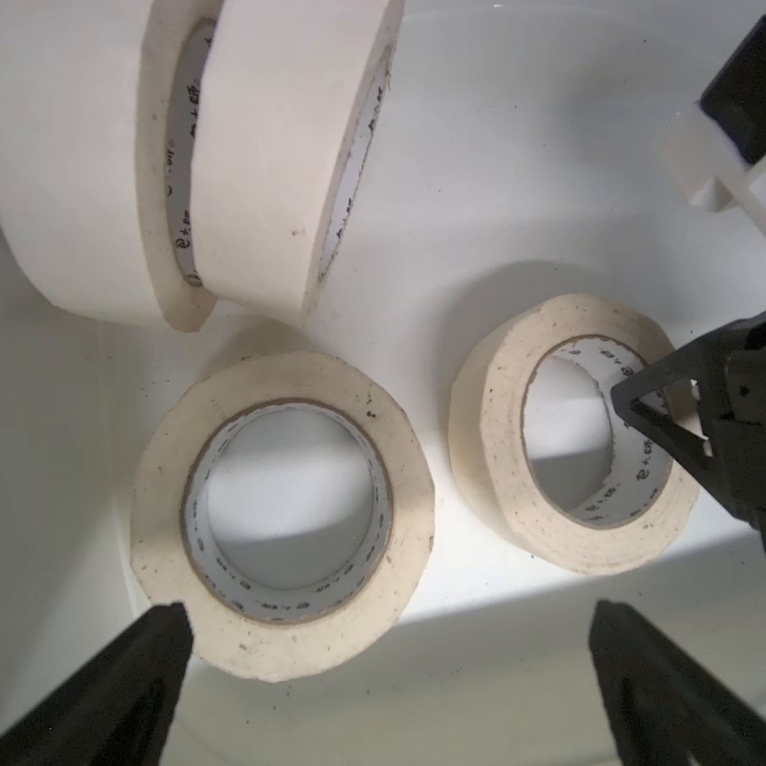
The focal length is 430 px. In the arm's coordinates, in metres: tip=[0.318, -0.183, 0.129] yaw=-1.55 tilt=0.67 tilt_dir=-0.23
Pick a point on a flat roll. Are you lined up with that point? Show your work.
Flat roll: at (284, 518)
Where the gripper would land if it went straight down: (338, 539)
Gap right in the picture: about -0.026 m
Gap up in the picture: about 0.010 m
Picture right, in the arm's axes = (cos(yaw), sin(yaw)) = (cos(-1.55), sin(-1.55)) = (0.021, -1.000)
Picture up, in the arm's axes = (-sin(yaw), cos(yaw)) = (1.000, 0.021)
Move = gap right * picture right + gap up * picture up = -0.026 * (0.021, -1.000) + 0.010 * (1.000, 0.021) = (0.009, 0.026) m
Goal = tip + move = (0.318, -0.183) + (0.009, 0.026) = (0.327, -0.157) m
Length of the move = sqrt(0.009^2 + 0.026^2) = 0.028 m
Lined up (within 0.02 m)? 0.028 >= 0.02, so no
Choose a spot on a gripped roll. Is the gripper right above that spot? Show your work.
Gripped roll: at (568, 432)
Where the gripper would land if it went straight down: (338, 539)
Gap right in the picture: about 0.122 m
Gap up in the picture: about 0.048 m
Picture right, in the arm's axes = (cos(yaw), sin(yaw)) = (cos(-1.55), sin(-1.55)) = (0.021, -1.000)
Picture up, in the arm's axes = (-sin(yaw), cos(yaw)) = (1.000, 0.021)
Move = gap right * picture right + gap up * picture up = 0.122 * (0.021, -1.000) + 0.048 * (1.000, 0.021) = (0.051, -0.121) m
Goal = tip + move = (0.318, -0.183) + (0.051, -0.121) = (0.369, -0.304) m
Length of the move = sqrt(0.051^2 + (-0.121)^2) = 0.131 m
Lined up (within 0.02 m)? 0.131 >= 0.02, so no
